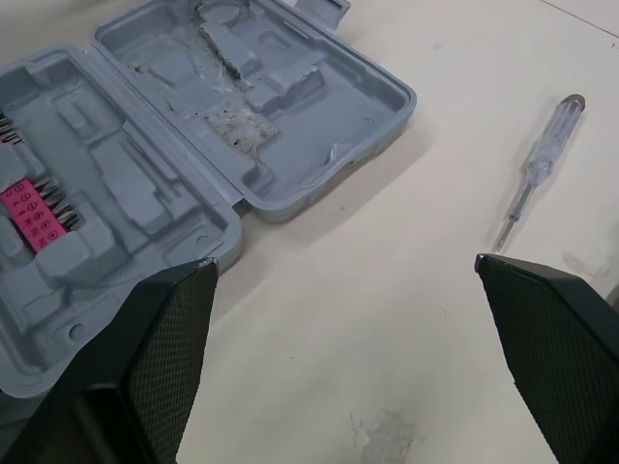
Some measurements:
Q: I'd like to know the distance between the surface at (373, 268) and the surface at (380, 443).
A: 8 centimeters
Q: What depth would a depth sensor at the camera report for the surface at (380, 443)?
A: 16 centimeters
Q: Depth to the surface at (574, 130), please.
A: 24 centimeters
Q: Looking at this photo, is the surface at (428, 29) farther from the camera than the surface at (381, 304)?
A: Yes
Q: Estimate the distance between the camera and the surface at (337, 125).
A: 23 centimeters
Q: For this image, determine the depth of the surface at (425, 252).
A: 20 centimeters
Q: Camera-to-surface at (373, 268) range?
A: 20 centimeters
